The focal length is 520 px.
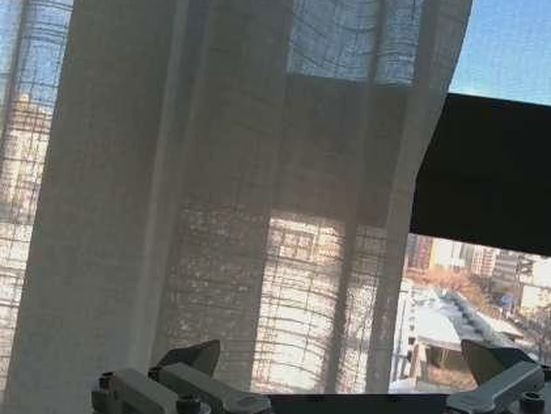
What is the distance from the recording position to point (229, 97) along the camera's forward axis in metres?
0.389

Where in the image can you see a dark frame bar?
(550, 173)

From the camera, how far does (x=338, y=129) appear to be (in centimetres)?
38.1

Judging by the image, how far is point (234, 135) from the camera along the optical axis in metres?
0.388

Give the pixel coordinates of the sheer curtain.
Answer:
(159,146)

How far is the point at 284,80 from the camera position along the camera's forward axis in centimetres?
38.8
